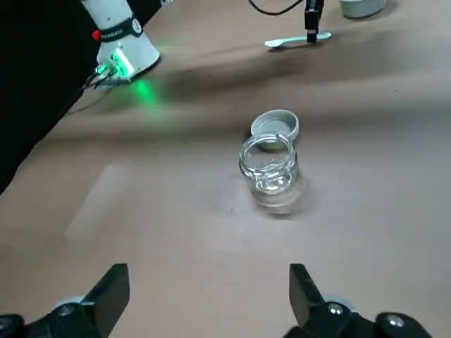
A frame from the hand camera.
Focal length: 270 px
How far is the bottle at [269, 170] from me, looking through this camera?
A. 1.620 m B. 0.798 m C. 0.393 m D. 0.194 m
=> C
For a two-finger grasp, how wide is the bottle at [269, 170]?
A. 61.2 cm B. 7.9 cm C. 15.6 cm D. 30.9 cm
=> B
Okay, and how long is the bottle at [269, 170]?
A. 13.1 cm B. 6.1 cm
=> A
